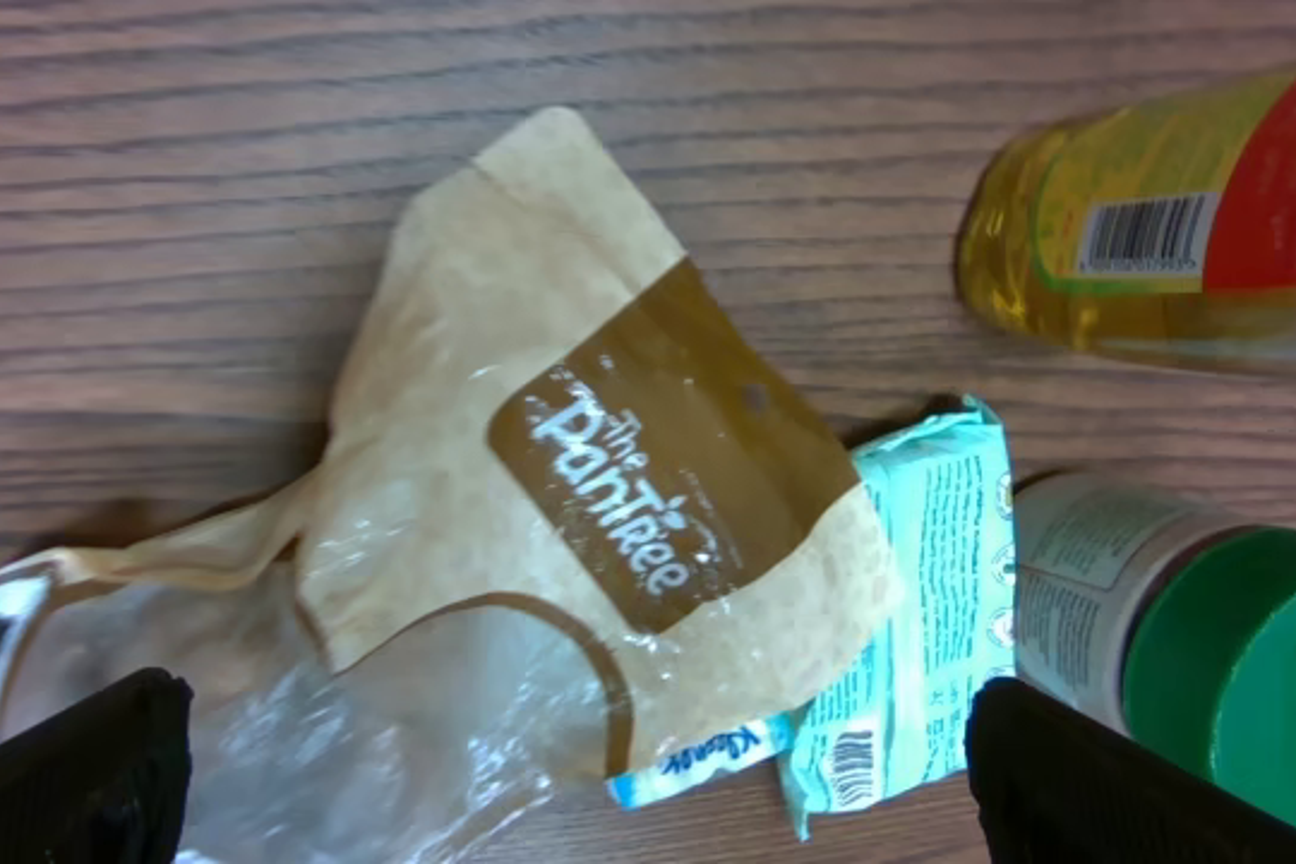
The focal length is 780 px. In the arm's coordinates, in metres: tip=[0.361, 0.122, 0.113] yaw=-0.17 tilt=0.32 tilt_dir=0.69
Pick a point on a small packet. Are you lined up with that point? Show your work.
Small packet: at (877, 745)
Where the gripper would land: (526, 536)
Offset right in the image ≈ 0.102 m
Offset up in the image ≈ -0.076 m
Image right, in the arm's axes = (cos(yaw), sin(yaw)) = (cos(-0.17), sin(-0.17)) = (0.986, -0.169)
Image up, in the arm's axes = (-sin(yaw), cos(yaw)) = (0.169, 0.986)
Move = offset right · image right + offset up · image up = 0.102 · (0.986, -0.169) + (-0.076) · (0.169, 0.986) = (0.088, -0.092) m
Goal = tip + move = (0.361, 0.122) + (0.088, -0.092) = (0.449, 0.030) m
Length of the move = √(0.088² + (-0.092)²) = 0.127 m
Lined up (within 0.02 m)? 0.127 ≥ 0.02, so no
